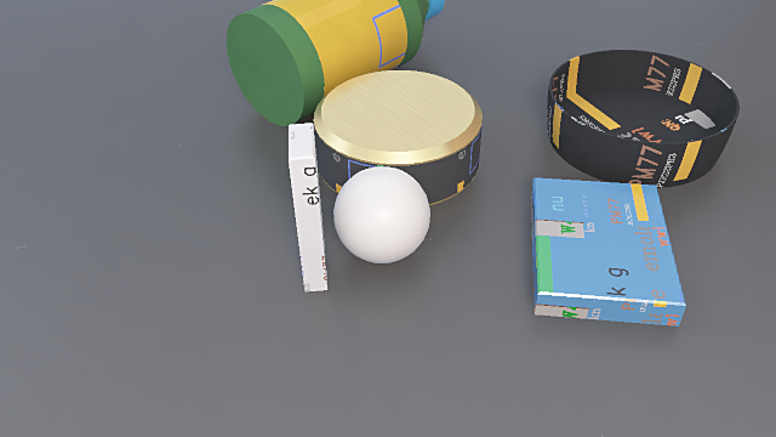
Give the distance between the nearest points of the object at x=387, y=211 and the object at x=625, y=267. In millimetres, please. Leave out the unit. 47
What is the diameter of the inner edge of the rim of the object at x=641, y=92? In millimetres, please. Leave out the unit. 94
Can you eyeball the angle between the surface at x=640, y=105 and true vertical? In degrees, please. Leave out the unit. 90
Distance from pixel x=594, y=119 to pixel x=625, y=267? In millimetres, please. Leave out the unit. 127
